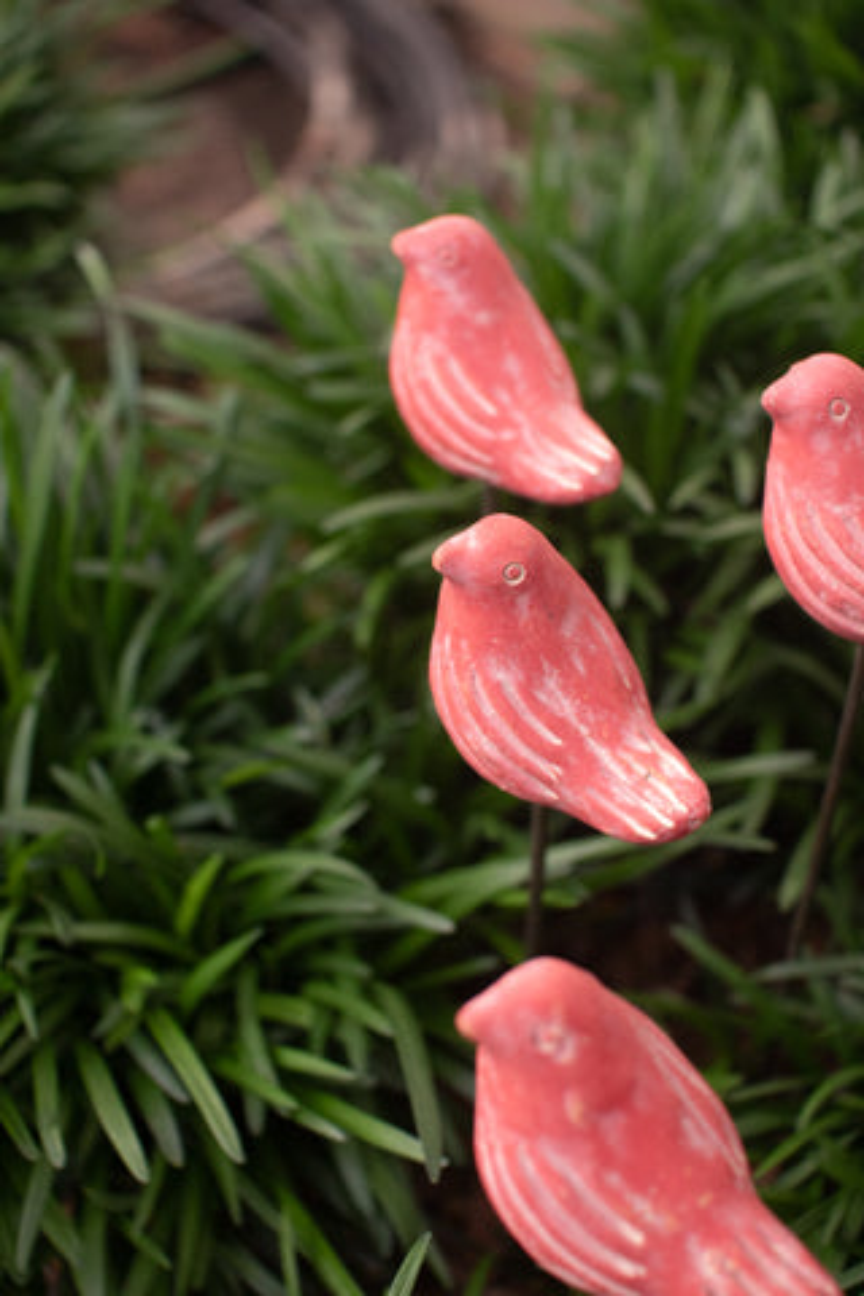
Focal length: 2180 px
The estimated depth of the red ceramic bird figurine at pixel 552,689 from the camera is fifty-two centimetres.
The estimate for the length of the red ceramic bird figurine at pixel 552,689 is nine centimetres.
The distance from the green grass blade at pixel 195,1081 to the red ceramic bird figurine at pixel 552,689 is eighteen centimetres.
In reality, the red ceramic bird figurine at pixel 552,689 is five centimetres wide.
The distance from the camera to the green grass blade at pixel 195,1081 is sixty-two centimetres.
